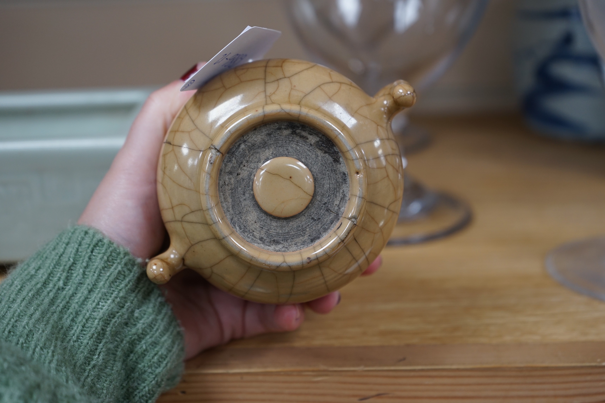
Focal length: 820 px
> Distance of the circular glazed nipple on base from the lens?
Its depth is about 0.377 m.
> dist the circular glazed nipple on base located at column 283, row 186 to point column 346, row 261?
Looks like 0.047 m.
> am i right that the glass vase foot located at column 428, row 215 is further from camera than the white paper price tag
Yes or no?
Yes.
> which one closer to camera, point column 580, row 301 or point column 346, row 261?
Point column 346, row 261 is in front.
